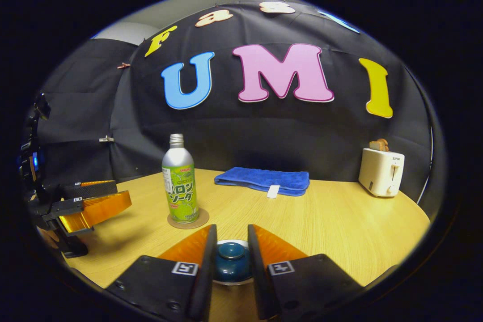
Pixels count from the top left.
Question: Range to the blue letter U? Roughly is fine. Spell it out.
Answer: sixty-five centimetres

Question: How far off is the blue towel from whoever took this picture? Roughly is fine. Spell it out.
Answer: forty-seven centimetres

